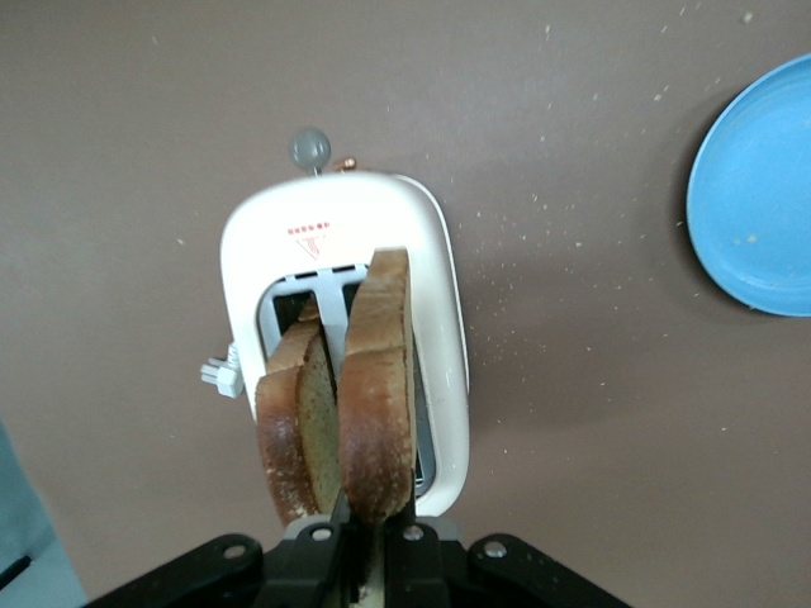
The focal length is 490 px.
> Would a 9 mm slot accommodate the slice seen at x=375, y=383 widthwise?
nope
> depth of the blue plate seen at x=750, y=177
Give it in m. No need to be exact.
Its depth is about 0.39 m.
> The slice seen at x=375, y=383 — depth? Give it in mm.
128 mm.
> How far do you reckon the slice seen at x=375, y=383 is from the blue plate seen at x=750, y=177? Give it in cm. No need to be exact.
Roughly 40 cm.
